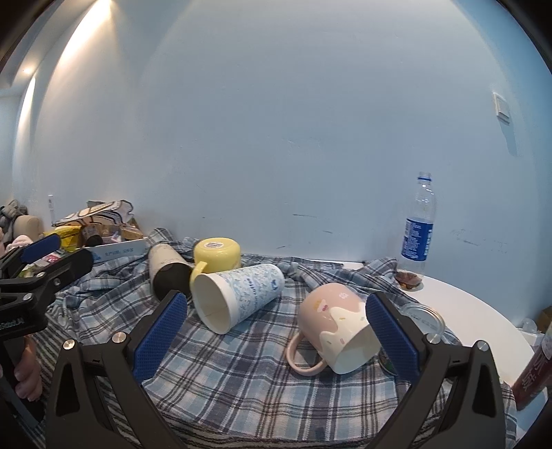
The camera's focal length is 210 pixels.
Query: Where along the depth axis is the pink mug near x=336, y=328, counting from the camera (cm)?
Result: Roughly 19.0 cm.
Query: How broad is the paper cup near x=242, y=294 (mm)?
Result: Roughly 71 mm.
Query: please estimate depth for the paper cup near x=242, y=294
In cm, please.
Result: Roughly 26.5 cm.
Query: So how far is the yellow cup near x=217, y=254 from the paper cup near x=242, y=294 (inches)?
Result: Roughly 3.8 in.
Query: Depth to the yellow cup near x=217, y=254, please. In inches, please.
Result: Roughly 13.2 in.
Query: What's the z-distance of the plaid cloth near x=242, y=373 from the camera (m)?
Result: Roughly 0.201 m.
